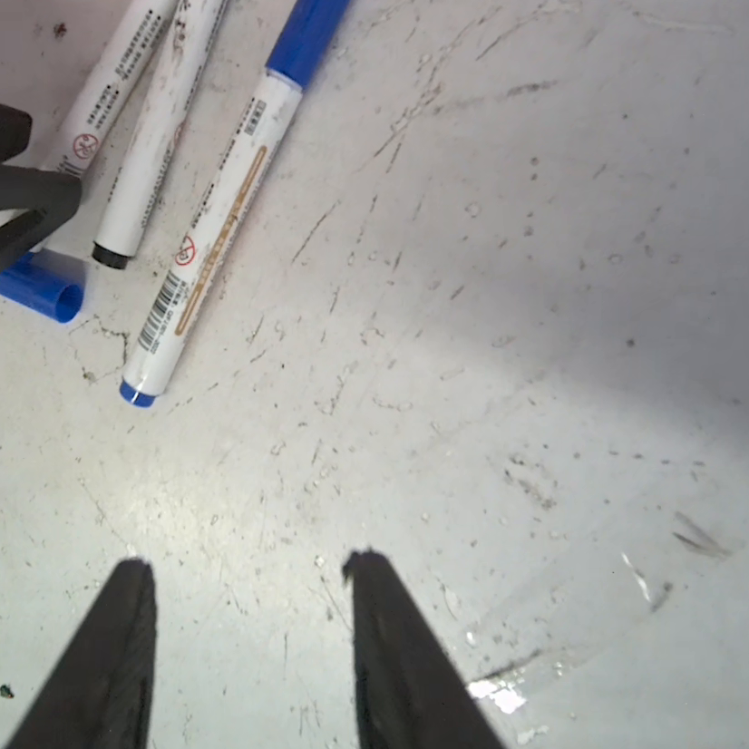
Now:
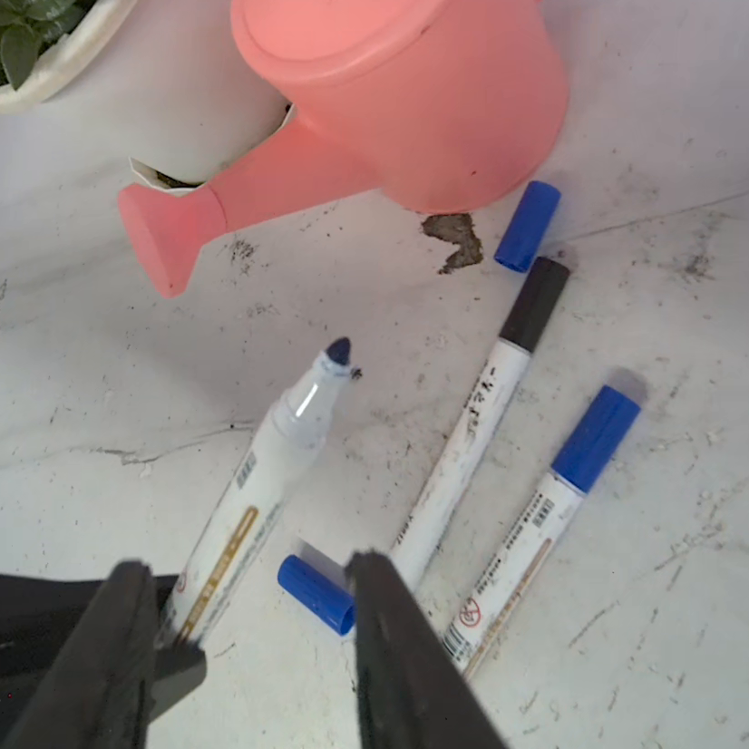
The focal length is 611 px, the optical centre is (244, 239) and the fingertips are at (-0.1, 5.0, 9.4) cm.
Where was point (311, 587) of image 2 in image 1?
[30, 284]
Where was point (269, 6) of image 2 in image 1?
out of view
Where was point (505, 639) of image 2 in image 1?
[229, 275]
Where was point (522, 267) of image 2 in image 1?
out of view
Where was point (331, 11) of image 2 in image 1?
out of view
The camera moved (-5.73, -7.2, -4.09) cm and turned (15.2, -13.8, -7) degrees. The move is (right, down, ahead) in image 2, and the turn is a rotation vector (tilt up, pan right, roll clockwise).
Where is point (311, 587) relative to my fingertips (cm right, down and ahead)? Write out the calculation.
Same point in image 1: (30, 284)
Lens distortion: small, but non-square pixels can throw off triangulation
Estimated depth ≈ 25.4 cm
Right of the camera ≈ 2.8 cm
Down from the camera ≈ 13.6 cm
From the fingertips = (right, down, depth) - fingertips = (2.8, 13.6, 25.4) - (-0.1, 5.0, 9.4) = (2.9, 8.6, 16.0) cm
Between the fingers? no
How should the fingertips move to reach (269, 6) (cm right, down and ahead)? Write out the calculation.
Same point in image 1: out of view, so can't triangulate
Estimated depth ≈ 21.0 cm
Right of the camera ≈ 0.9 cm
Down from the camera ≈ -7.5 cm
From the fingertips = (right, down, depth) - fingertips = (0.9, -7.5, 21.0) - (-0.1, 5.0, 9.4) = (1.0, -12.5, 11.6) cm
Between the fingers? no
